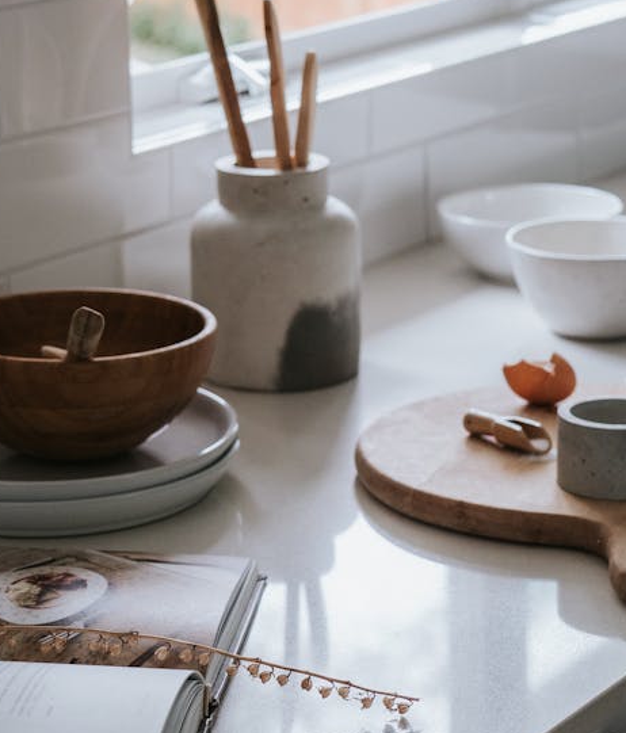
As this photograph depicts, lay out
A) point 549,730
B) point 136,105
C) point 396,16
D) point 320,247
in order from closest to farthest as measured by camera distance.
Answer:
point 549,730 → point 320,247 → point 136,105 → point 396,16

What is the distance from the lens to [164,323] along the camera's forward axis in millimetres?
1489

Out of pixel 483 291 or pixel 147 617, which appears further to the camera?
pixel 483 291

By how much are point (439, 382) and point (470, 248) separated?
36 cm

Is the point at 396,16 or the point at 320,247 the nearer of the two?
the point at 320,247

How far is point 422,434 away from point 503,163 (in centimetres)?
90

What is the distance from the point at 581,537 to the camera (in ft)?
4.17

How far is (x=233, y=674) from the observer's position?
111 centimetres

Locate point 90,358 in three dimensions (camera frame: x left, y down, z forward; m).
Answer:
(0.17, -0.01, 1.31)

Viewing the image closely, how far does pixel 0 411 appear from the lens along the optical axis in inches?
52.6

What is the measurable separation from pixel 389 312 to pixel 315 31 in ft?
1.45

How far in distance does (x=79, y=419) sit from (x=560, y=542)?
1.22ft

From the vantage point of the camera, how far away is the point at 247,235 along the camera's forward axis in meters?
1.59

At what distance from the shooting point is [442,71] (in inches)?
83.8

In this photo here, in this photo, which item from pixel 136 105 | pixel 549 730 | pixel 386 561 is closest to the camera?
pixel 549 730

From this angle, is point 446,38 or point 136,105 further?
point 446,38

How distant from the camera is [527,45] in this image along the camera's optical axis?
227 centimetres

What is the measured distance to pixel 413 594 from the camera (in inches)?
48.3

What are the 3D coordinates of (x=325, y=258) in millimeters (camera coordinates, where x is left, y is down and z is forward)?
(-12, -98, 1600)

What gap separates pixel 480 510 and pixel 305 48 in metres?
0.98

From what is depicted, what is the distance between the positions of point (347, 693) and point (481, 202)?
111 centimetres

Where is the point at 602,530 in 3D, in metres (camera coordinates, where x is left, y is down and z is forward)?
(-0.21, 0.12, 1.26)

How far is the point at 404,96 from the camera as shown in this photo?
207 centimetres
